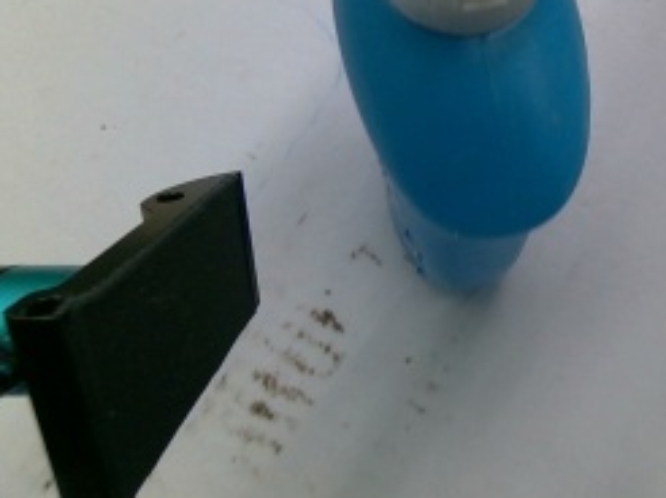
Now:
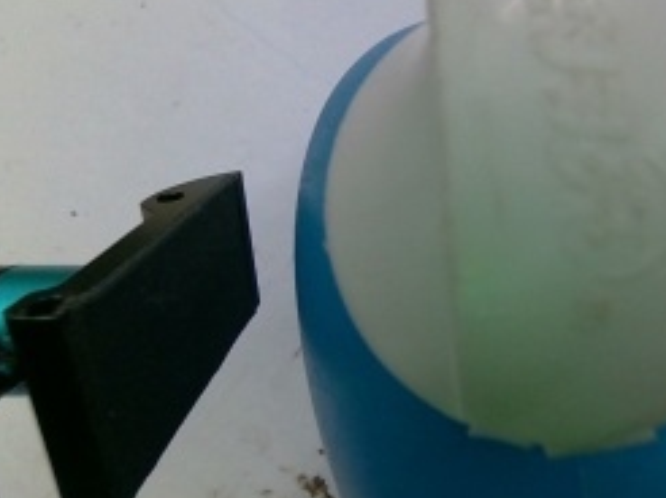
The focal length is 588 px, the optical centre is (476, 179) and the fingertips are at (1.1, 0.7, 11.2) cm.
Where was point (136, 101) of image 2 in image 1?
[146, 35]
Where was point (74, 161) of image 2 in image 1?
[99, 86]
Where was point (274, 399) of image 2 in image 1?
[287, 257]
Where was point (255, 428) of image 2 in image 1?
[274, 279]
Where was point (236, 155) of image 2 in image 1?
[236, 73]
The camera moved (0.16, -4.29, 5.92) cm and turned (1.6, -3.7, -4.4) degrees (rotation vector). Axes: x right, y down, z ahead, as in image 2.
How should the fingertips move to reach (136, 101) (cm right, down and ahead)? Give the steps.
In image 1: (146, 35)
Lens distortion: small
With the camera's turn undone = (146, 35) rotated by (-1.6, 3.7, 4.4) degrees = (207, 34)
Disparity in x = 207 - 136 = 71 px
Pixels from centre = 207 - 476 = -269 px
Depth = (focal length × move right - pixels from centre × move ahead) / disparity = (588 × 0.16 - (-269) × 5.92) / 71 = (94.08 - (-1592.48)) / 71 = 1686.56 / 71 = 23.8 cm
Right of the camera = (x - centre x) × depth / focal length = (136 - 476) × 23.8 / 588 = -13.8 cm
Down from the camera = (y - centre y) × depth / focal length = (101 - 179) × 23.8 / 588 = -3.2 cm
Offset = (right, down, depth) - fingertips = (-13.8, -3.2, 23.8) - (1.1, 0.7, 11.2) = (-14.9, -3.9, 12.6) cm
Is that point where the fingertips would close? no
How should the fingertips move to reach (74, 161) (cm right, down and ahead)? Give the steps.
In image 1: (99, 86)
Lens distortion: small
With the camera's turn undone = (99, 86) rotated by (-1.6, 3.7, 4.4) degrees = (159, 80)
Disparity in x = 159 - 74 = 85 px
Pixels from centre = 159 - 476 = -317 px
Depth = (focal length × move right - pixels from centre × move ahead) / disparity = (588 × 0.16 - (-317) × 5.92) / 85 = (94.08 - (-1876.64)) / 85 = 1970.72 / 85 = 23.2 cm
Right of the camera = (x - centre x) × depth / focal length = (74 - 476) × 23.2 / 588 = -15.9 cm
Down from the camera = (y - centre y) × depth / focal length = (161 - 179) × 23.2 / 588 = -0.7 cm
Offset = (right, down, depth) - fingertips = (-15.9, -0.7, 23.2) - (1.1, 0.7, 11.2) = (-17.0, -1.4, 12.0) cm
Is that point where the fingertips would close? no
